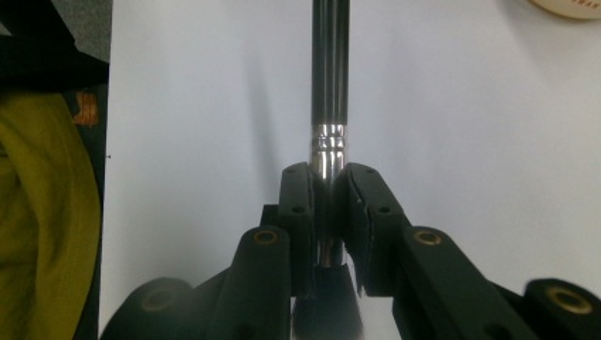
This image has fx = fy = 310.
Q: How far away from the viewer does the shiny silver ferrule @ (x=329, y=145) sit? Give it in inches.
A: about 3.4 inches
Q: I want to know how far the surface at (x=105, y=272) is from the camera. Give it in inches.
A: about 6.8 inches
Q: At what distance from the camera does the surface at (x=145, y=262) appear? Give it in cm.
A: about 17.4 centimeters
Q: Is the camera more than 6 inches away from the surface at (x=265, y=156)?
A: yes
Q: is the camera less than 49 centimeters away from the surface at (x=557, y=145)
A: yes
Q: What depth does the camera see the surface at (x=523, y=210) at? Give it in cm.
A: about 18.7 centimeters
